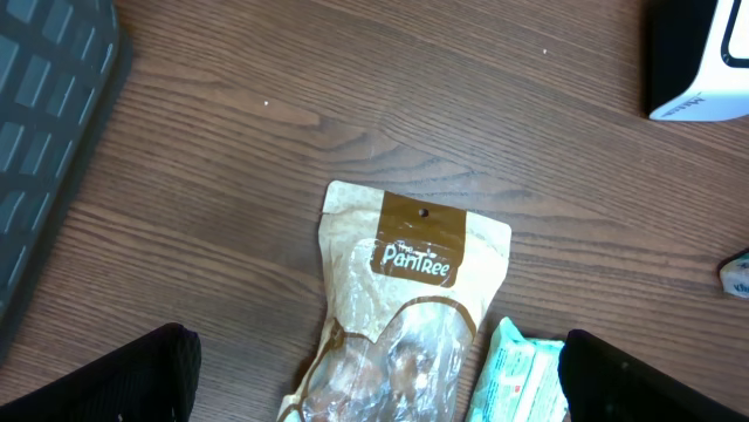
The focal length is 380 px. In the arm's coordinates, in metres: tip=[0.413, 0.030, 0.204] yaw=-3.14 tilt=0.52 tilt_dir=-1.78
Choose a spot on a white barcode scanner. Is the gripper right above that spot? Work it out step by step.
White barcode scanner: at (698, 28)
Where the gripper would land: (345, 270)
Gap right in the picture ≈ 0.256 m
Gap up in the picture ≈ 0.181 m
Picture right, in the arm's axes = (cos(yaw), sin(yaw)) = (cos(-3.14), sin(-3.14)) = (-1.000, -0.002)
Picture up, in the arm's axes = (-sin(yaw), cos(yaw)) = (0.002, -1.000)
Move = gap right · picture right + gap up · picture up = 0.256 · (-1.000, -0.002) + 0.181 · (0.002, -1.000) = (-0.256, -0.182) m
New position = tip + move = (0.413, 0.030) + (-0.256, -0.182) = (0.157, -0.152) m
Length of the move = √((-0.256)² + (-0.182)²) = 0.314 m
Lined up (within 0.02 m)? 0.314 ≥ 0.02, so no
